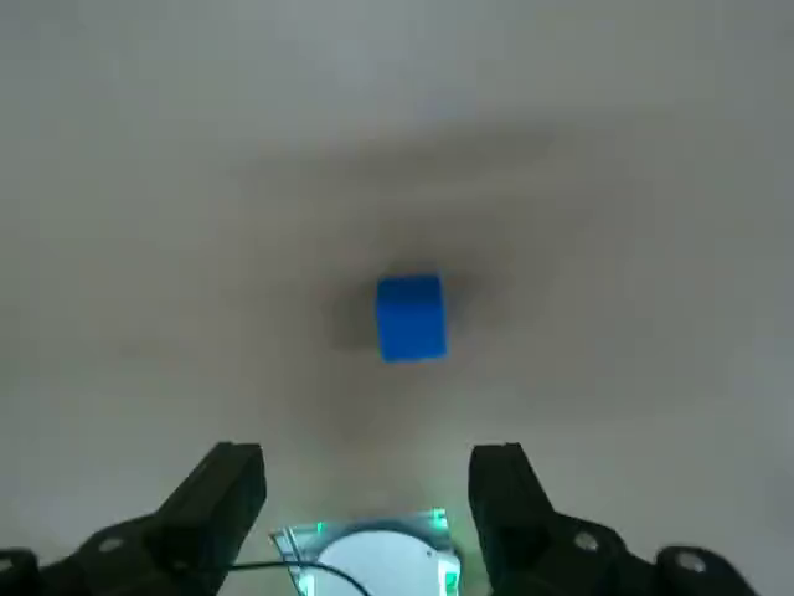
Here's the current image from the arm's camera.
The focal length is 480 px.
With the gripper opened to 2 cm, will the blue cube fit between the fingers? True or false?
Answer:
false
What's the distance from my viewpoint to the blue cube? No need to be exact.
Answer:
34 cm
